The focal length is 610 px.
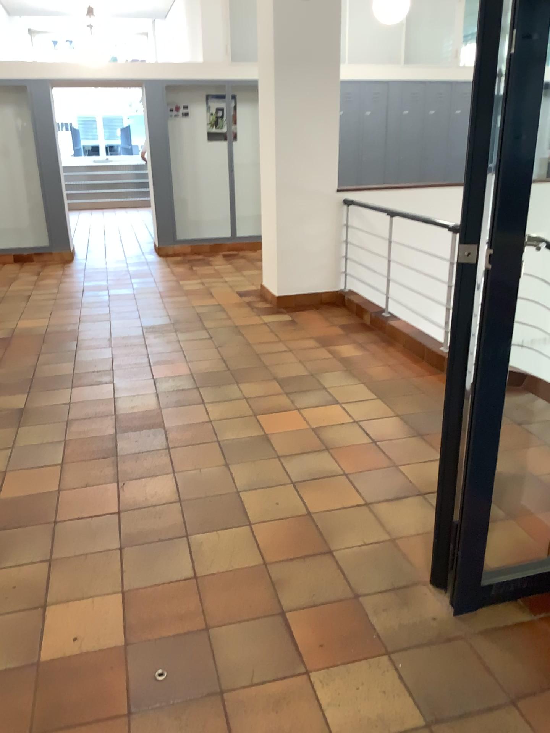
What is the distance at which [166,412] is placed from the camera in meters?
3.49

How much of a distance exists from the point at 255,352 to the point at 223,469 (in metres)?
1.66

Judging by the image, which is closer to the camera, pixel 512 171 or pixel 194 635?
pixel 512 171

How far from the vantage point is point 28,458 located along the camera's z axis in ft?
9.85

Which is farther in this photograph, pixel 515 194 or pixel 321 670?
pixel 321 670

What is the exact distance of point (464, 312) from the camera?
5.75ft

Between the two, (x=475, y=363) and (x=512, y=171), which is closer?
(x=512, y=171)

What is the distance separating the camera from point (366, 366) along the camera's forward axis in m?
4.11

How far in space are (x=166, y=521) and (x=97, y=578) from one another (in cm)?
39

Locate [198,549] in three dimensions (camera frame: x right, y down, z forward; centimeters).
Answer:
(-29, 73, 230)

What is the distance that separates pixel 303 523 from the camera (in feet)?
8.02

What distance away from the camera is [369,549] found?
2277 mm

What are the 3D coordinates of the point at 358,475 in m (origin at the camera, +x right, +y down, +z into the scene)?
(0.39, 0.54, 2.79)

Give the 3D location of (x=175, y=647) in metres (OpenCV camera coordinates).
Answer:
(-0.30, 0.88, 1.86)

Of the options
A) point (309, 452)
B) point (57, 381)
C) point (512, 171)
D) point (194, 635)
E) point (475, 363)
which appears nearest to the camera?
point (512, 171)

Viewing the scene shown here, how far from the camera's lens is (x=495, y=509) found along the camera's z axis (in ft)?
8.28

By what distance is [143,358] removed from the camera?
4359 millimetres

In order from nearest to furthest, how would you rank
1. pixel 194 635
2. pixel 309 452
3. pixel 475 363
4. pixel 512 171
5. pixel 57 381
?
pixel 512 171, pixel 475 363, pixel 194 635, pixel 309 452, pixel 57 381

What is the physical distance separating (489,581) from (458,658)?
318mm

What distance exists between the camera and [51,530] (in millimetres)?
2439

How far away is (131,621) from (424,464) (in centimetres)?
153

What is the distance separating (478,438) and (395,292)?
290 cm

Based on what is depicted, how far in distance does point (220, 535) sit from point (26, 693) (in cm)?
87
